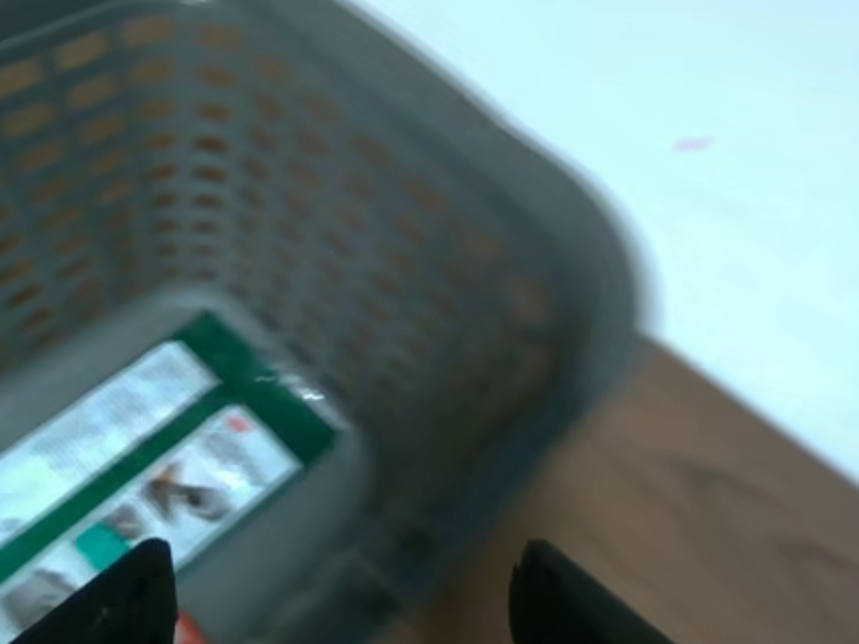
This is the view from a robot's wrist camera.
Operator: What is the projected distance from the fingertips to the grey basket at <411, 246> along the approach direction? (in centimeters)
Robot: 22.7 cm
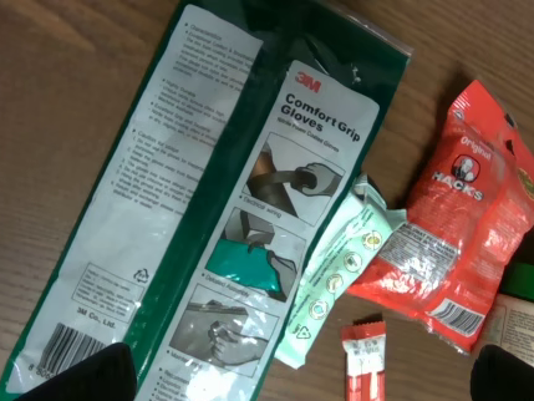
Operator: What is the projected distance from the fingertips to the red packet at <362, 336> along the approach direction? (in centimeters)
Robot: 15.1 cm
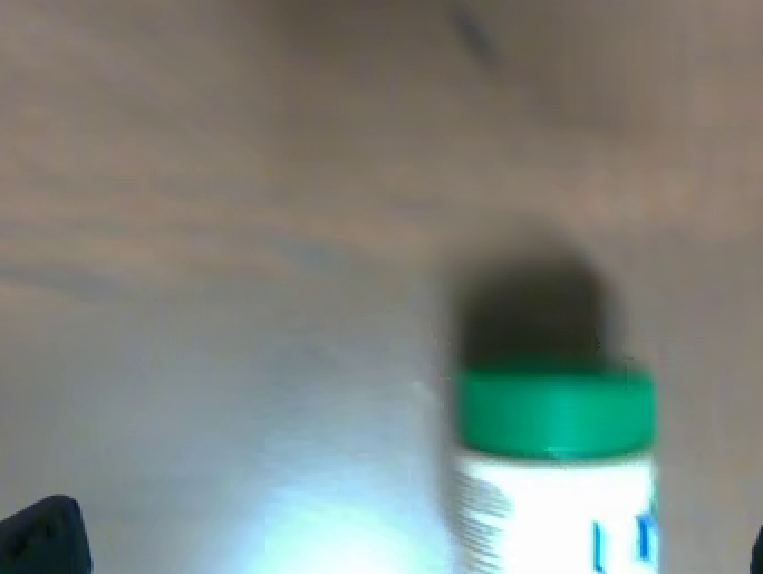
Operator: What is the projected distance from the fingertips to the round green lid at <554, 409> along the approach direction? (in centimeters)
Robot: 10.0 cm
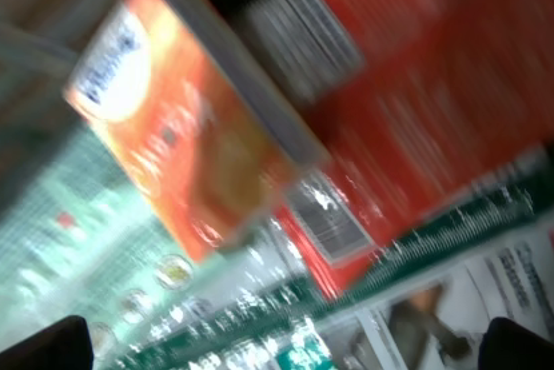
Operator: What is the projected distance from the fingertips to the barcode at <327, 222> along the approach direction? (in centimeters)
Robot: 6.3 cm
